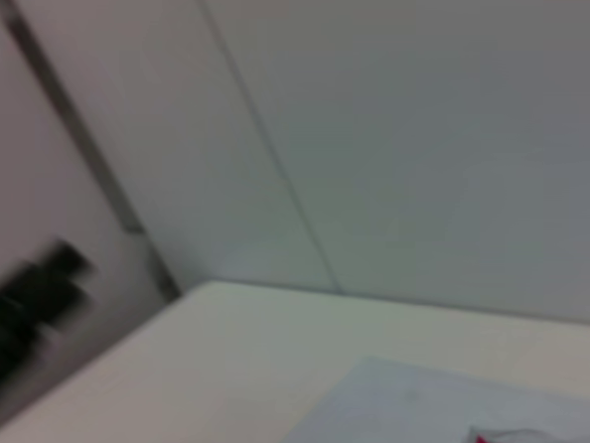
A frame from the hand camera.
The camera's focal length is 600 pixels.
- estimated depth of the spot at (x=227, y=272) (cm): 79.3
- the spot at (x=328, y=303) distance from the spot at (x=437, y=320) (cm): 14.3
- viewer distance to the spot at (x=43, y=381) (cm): 85.1
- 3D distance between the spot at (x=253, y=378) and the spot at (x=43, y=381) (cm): 44.1
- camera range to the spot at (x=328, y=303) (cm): 62.2
